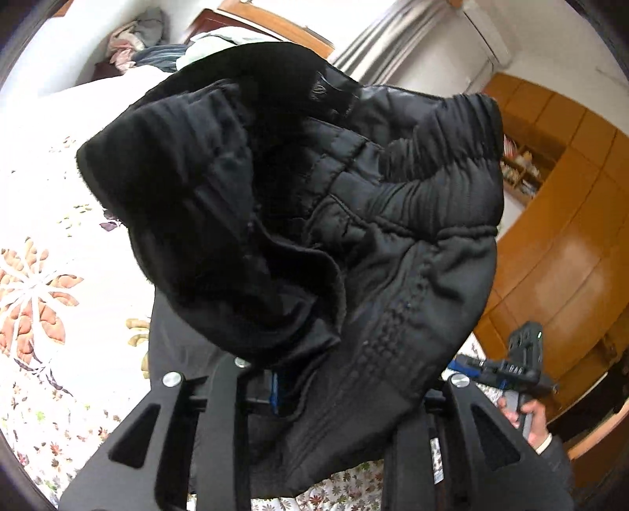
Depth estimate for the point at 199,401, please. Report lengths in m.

0.064 meters.

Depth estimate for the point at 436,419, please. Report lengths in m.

0.062 meters.

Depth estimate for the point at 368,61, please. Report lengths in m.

1.393 meters.

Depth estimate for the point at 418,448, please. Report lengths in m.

0.043 meters.

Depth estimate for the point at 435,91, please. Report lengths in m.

1.847 meters.

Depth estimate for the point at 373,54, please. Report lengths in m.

1.361 meters.

